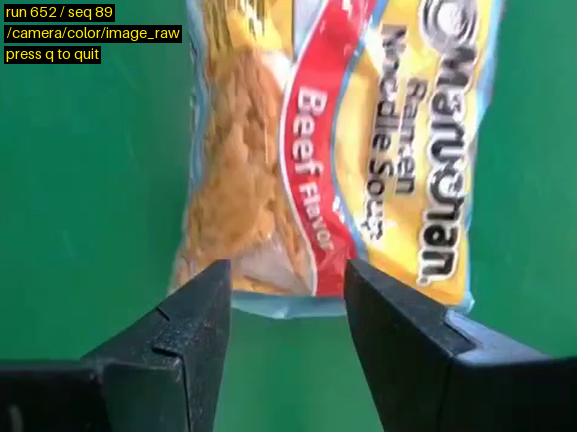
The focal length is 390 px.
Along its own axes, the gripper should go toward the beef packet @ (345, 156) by 17 mm to the right and 30 mm up.
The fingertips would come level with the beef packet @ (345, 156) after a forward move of 27 mm.
